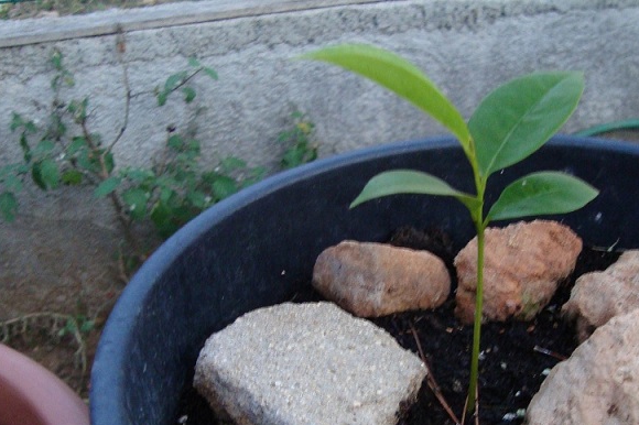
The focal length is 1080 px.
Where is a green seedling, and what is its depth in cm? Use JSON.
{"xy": [482, 146], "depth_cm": 45.0}
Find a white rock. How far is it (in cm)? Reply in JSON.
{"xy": [311, 391], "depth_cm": 47.9}
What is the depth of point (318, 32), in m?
0.698
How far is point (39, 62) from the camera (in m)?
0.649
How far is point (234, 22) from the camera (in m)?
0.679
